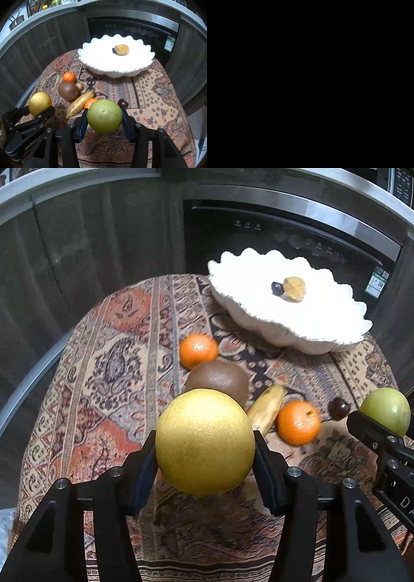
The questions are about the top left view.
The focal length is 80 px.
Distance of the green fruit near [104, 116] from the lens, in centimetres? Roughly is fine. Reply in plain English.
Along the camera's viewing axis, the green fruit near [104, 116] is 8 cm out.
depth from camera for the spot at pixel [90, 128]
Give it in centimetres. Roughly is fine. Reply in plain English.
In camera coordinates, the spot at pixel [90, 128] has a depth of 17 cm.
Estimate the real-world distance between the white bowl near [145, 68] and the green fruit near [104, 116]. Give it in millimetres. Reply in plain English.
A string stretched from the white bowl near [145, 68] to the green fruit near [104, 116] would measure 192 mm.
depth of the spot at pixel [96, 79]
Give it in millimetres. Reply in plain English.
The range from the camera to the spot at pixel [96, 79] is 265 mm.
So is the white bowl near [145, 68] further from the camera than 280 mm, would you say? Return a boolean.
false
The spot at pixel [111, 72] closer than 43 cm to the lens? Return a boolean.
true
